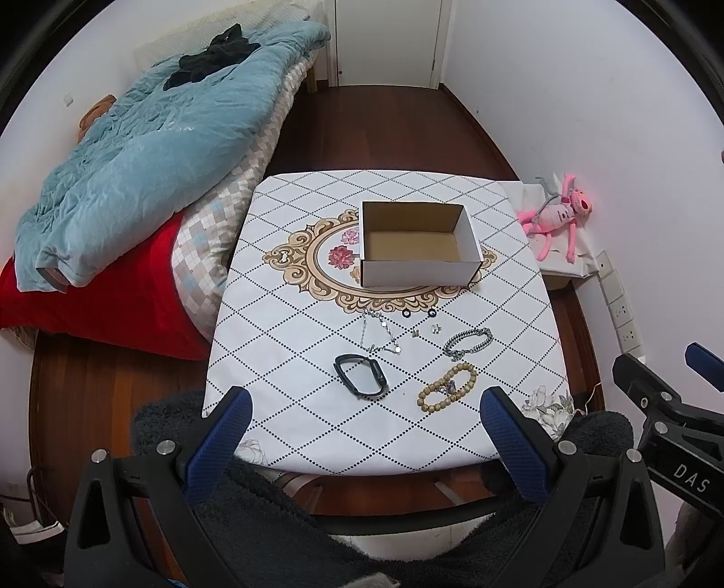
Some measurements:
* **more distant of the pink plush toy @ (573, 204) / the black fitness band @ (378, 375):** pink plush toy
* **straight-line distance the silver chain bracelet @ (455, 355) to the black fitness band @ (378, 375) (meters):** 0.117
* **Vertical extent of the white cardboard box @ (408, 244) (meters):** 0.066
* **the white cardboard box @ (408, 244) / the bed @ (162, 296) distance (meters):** 0.467
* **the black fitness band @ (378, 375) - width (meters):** 0.054
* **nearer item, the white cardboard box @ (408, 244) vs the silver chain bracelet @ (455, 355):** silver chain bracelet
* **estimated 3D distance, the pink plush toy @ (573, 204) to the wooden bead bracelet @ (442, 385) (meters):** 0.844
